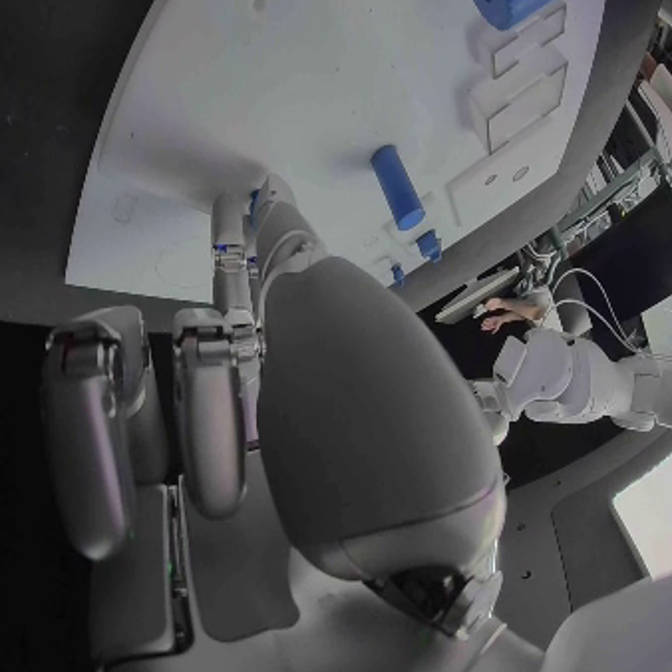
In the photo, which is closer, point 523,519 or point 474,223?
point 474,223

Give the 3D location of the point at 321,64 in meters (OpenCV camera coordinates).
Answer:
(-0.005, -0.087, 0.084)

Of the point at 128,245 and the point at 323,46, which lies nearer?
the point at 323,46

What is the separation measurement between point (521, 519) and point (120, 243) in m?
3.07

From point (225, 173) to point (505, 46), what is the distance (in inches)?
6.14

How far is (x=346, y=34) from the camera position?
3.07 inches

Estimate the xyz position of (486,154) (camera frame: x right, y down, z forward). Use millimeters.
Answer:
(132, -119, 186)

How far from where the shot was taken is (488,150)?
0.15 meters

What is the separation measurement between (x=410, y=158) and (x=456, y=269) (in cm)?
41.3

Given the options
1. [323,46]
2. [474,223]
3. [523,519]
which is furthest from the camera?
[523,519]

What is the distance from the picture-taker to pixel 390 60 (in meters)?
0.10

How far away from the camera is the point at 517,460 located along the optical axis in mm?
2483

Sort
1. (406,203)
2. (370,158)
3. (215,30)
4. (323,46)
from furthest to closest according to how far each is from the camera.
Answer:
(370,158) > (406,203) > (323,46) > (215,30)

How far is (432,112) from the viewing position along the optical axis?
0.13 metres

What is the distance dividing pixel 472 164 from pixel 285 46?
0.18 metres

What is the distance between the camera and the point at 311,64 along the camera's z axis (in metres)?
0.08

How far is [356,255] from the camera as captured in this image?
0.26m

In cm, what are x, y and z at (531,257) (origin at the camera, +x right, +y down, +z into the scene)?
(115.1, -32.1, 130.0)

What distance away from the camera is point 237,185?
0.12 m

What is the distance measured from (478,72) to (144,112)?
0.17 meters

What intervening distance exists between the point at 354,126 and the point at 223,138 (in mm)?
67

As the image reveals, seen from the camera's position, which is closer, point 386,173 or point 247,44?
point 247,44

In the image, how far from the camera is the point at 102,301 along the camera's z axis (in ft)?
0.55
